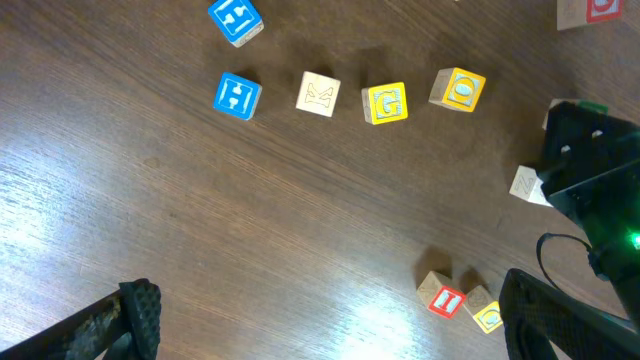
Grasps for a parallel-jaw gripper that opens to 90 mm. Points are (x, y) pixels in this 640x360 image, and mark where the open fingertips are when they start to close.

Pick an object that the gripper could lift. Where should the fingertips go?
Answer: [[351, 108], [408, 96]]

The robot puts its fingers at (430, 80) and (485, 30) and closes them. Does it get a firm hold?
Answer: No

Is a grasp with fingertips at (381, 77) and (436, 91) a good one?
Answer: No

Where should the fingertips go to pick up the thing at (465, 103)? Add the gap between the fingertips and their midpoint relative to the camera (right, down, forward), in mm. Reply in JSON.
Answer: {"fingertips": [[425, 115], [477, 65]], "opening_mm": 64, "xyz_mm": [118, -82, 295]}

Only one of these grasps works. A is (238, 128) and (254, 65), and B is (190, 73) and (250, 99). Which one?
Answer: A

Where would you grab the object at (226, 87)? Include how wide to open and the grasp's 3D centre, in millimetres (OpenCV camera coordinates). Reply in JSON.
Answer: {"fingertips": [[211, 84], [271, 108]], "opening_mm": 54, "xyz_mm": [-69, -73, 282]}

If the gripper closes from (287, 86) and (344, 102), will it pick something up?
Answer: Yes

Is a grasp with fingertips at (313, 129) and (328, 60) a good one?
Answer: Yes

